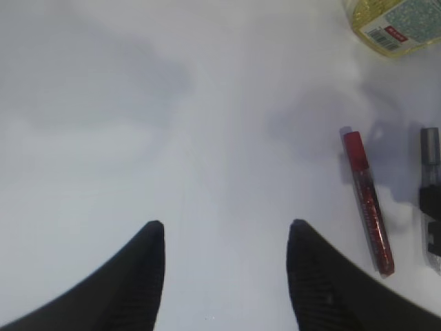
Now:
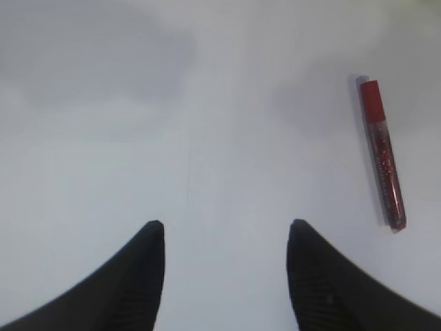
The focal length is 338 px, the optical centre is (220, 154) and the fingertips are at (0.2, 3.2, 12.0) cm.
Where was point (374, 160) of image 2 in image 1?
[361, 207]
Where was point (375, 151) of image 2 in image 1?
[361, 198]
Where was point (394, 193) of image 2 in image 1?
[381, 239]
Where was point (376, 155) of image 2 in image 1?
[362, 202]
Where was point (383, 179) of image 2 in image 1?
[370, 225]
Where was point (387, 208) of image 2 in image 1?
[375, 254]
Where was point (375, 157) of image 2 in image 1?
[361, 204]
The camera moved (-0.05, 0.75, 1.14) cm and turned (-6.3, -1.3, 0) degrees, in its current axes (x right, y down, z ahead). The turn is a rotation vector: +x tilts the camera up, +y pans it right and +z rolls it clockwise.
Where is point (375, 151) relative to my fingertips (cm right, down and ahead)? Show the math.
Match in image 1: (361, 198)
Lens distortion: small, but the point shifts too little to triangulate reliably
Depth by eye ≈ 27.6 cm
Right of the camera ≈ 12.5 cm
Down from the camera ≈ -0.2 cm
Offset = (right, down, depth) - fingertips = (12.5, -0.2, 27.6) - (0.2, 3.2, 12.0) = (12.3, -3.4, 15.6) cm
If I closed now, would that point be between the fingertips? no
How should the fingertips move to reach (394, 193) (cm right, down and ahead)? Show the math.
Match in image 1: (381, 239)
Lens distortion: small
Without the rotation = (381, 239) rotated by (6.3, 1.3, 0) degrees = (387, 201)
Shift in y = 201 - 193 = 8 px, too small to triangulate
Depth by eye ≈ 27.8 cm
Right of the camera ≈ 14.1 cm
Down from the camera ≈ 3.2 cm
Offset = (right, down, depth) - fingertips = (14.1, 3.2, 27.8) - (0.2, 3.2, 12.0) = (13.9, 0.0, 15.8) cm
If I closed now, would that point be between the fingertips? no
